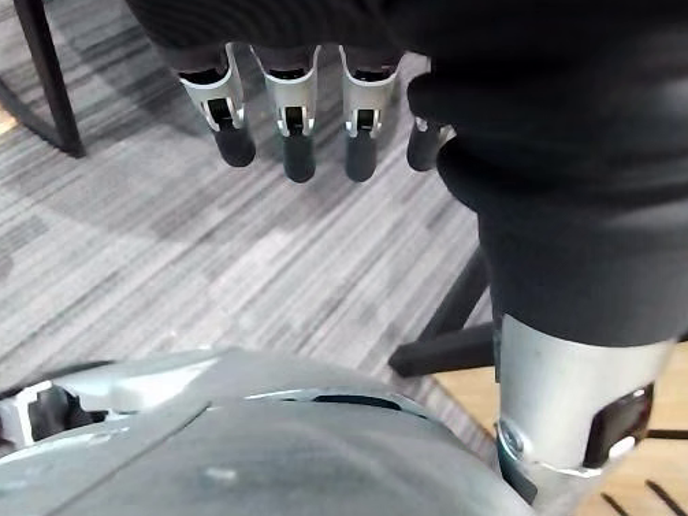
Of pixel [564, 188] and pixel [4, 118], which has the smaller depth? Return JSON.

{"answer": "pixel [564, 188]"}

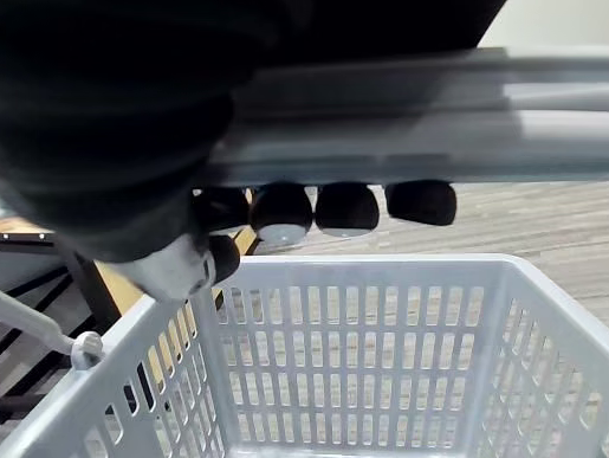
Of the handle at [497, 148] and pixel [188, 406], which has the smaller depth? Return JSON.

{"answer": "handle at [497, 148]"}

